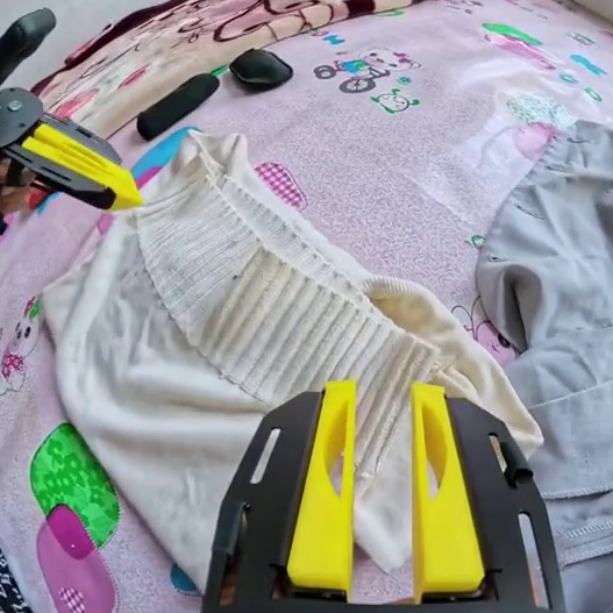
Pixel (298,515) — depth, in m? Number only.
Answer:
0.064
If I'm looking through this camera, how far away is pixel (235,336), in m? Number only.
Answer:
0.311
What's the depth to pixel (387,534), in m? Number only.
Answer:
0.207
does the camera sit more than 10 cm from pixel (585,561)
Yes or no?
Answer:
Yes
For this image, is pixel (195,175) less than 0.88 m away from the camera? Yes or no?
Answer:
Yes
